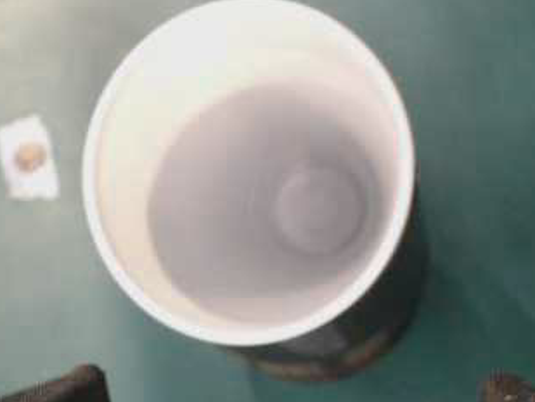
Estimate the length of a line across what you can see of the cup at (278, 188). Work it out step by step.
True span ~ 8.0 cm
Edge pixels: (85, 204), (416, 177)
Span in pixels = sqrt((416 - 85)**2 + (204 - 177)**2) = 332 px
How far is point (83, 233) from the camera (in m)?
0.364
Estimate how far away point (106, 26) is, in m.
0.383
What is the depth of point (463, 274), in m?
0.336
